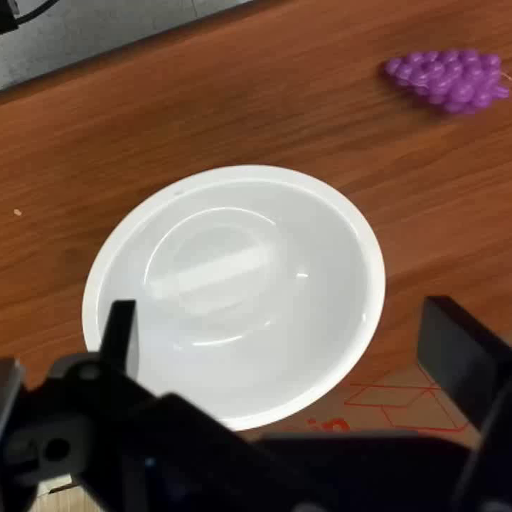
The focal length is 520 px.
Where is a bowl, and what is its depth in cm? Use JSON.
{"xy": [333, 299], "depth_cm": 40.6}
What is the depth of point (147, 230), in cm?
37.4
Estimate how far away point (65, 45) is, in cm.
107.1
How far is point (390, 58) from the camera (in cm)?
37.7
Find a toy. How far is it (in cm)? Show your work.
Pixel: (450, 80)
Edges: (447, 50), (450, 113)
Apparent size = sqrt((450 - 447)^2 + (113 - 50)^2) = 63 px
Real size ≈ 4.3 cm
Distance = focal length * real size / apparent size = 520 * 4.3 / 63 = 35.5 cm
